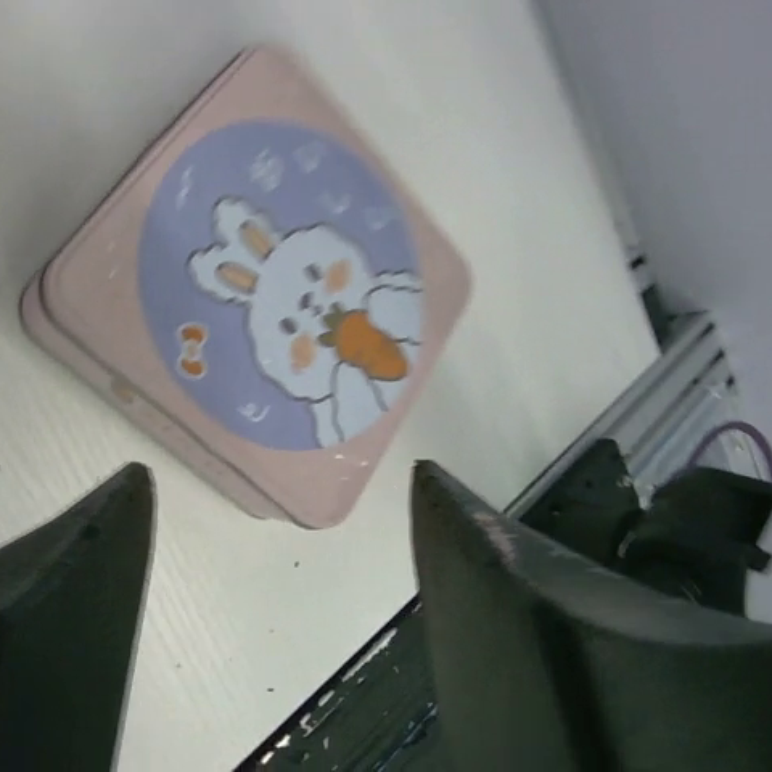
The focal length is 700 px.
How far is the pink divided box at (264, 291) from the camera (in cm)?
34.1
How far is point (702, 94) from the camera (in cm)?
57.2
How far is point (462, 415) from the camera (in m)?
0.475
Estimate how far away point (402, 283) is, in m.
0.376
